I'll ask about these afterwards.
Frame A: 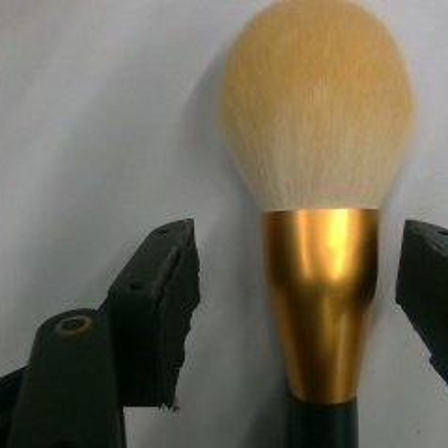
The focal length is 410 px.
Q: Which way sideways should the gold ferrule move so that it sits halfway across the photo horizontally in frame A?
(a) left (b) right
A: (a) left
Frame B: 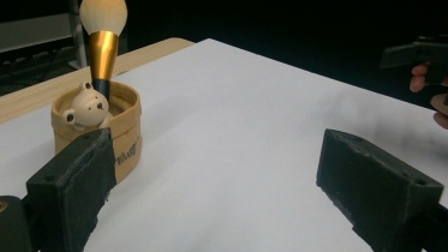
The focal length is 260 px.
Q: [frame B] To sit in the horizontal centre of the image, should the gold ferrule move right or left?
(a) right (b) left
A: (a) right
